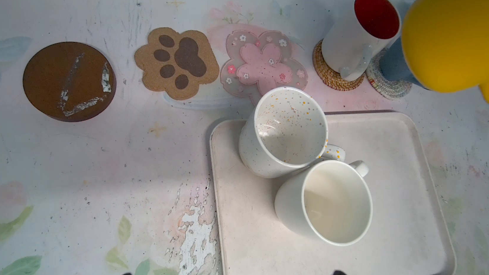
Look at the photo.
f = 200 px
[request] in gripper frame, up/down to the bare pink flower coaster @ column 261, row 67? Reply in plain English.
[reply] I'd say 6.7 cm up.
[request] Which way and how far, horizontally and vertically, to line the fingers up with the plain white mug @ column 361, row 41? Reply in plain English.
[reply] You'd go 19.3 cm to the right and 10.2 cm up.
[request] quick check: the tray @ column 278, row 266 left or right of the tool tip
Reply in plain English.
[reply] That's right.
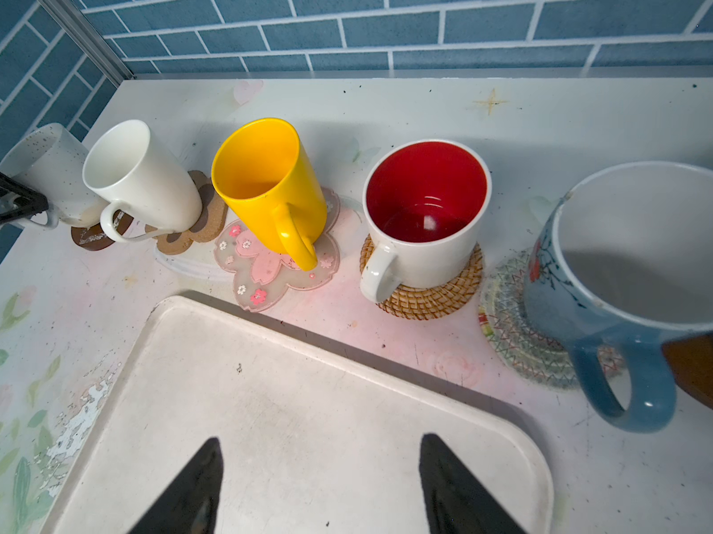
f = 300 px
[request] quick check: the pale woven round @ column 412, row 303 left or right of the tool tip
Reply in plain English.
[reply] That's right.
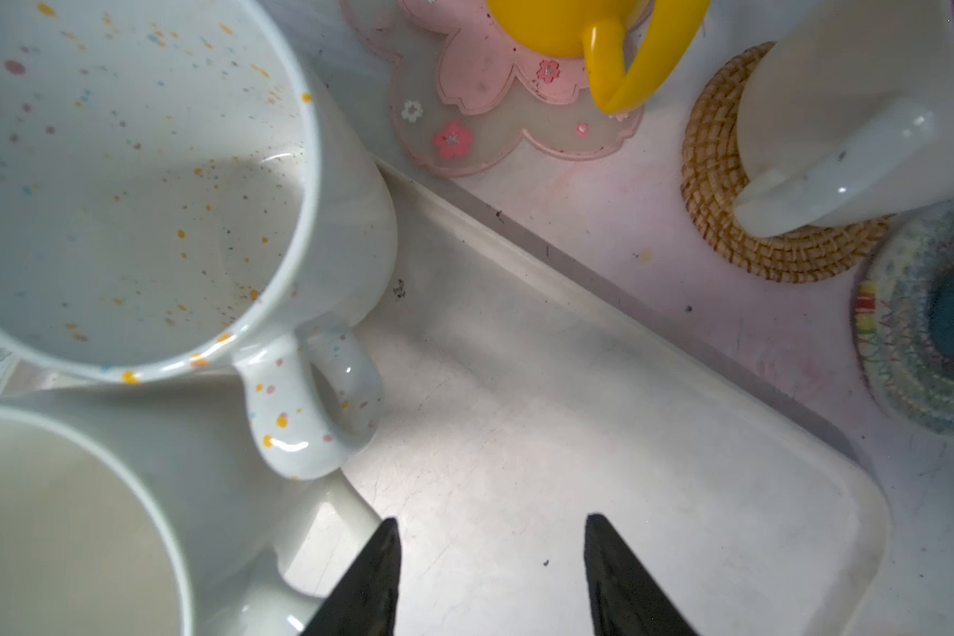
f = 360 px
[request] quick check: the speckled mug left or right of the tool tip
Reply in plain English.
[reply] That's left.
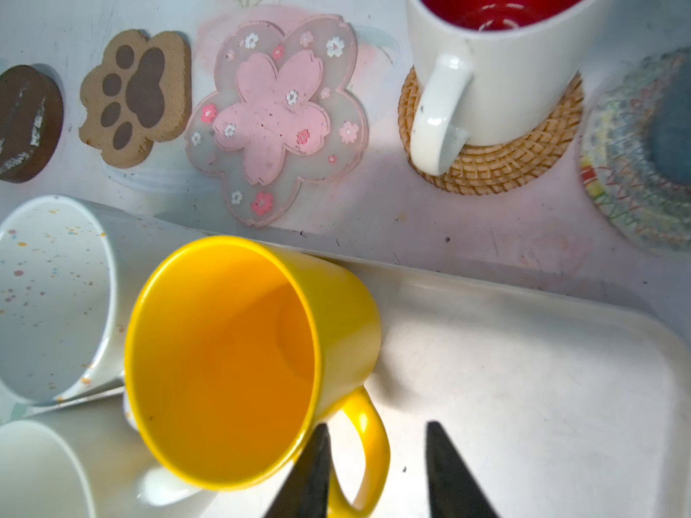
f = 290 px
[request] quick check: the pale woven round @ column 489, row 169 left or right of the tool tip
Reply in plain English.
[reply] That's right.
